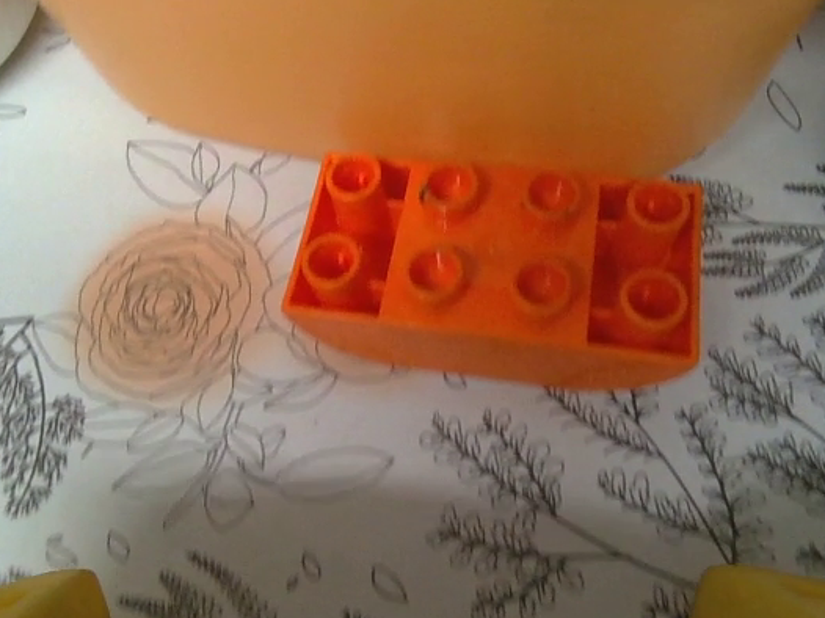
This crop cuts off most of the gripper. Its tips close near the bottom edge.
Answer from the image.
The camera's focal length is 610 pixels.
The orange tub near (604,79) lies roughly 0.080 m from the fingertips.
The side offset from the fingertips to the orange lego works out to 0.018 m to the right.
Measured along the approach axis, the fingertips are short of the orange lego by 0.020 m.
